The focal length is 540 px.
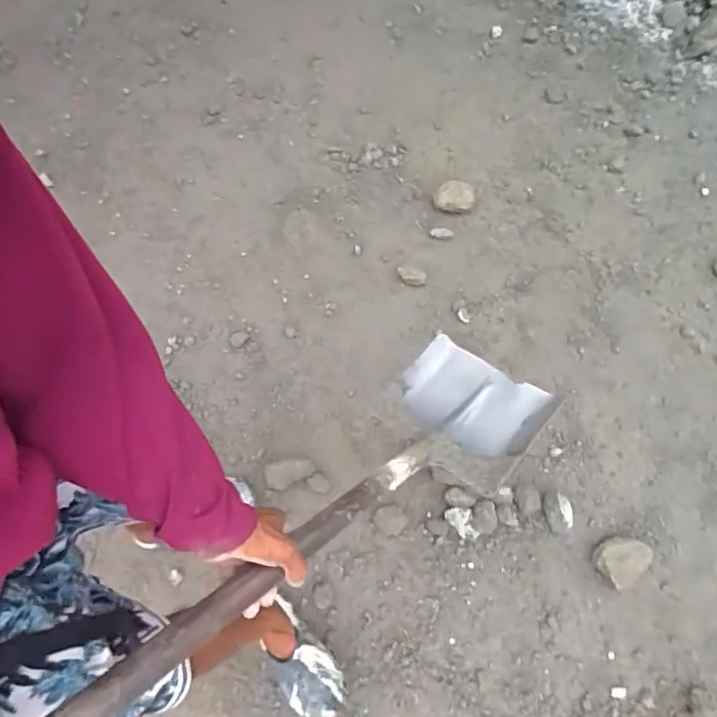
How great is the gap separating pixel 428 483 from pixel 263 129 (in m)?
1.168

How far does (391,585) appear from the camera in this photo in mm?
1170

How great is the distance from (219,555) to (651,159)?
1.662 m

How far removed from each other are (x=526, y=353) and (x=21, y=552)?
1.201 meters

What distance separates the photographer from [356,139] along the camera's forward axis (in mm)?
1666

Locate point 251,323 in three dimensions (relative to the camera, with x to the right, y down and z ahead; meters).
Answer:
(-0.271, -0.089, 1.386)

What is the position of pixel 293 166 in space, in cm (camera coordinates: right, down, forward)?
(-19.4, -57.5, 163.3)

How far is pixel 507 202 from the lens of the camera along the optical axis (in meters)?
1.574

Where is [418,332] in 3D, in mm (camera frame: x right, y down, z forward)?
(153, -67, 1387)

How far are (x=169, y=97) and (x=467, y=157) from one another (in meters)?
0.975

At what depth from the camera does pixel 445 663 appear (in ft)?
3.642

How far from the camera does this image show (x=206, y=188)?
63.07 inches

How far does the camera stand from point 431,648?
112.4 cm

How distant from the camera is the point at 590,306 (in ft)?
4.660

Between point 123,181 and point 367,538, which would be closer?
point 367,538

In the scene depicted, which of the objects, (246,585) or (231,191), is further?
(231,191)

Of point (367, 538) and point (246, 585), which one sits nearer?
point (246, 585)

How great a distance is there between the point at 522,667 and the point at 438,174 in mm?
1307

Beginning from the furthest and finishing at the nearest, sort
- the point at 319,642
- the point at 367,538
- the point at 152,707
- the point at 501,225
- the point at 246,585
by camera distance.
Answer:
the point at 501,225, the point at 367,538, the point at 319,642, the point at 152,707, the point at 246,585

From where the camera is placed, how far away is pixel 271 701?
111.3 cm

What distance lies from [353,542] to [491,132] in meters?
1.308

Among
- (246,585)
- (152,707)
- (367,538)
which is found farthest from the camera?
(367,538)

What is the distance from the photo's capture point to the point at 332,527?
2.068 ft
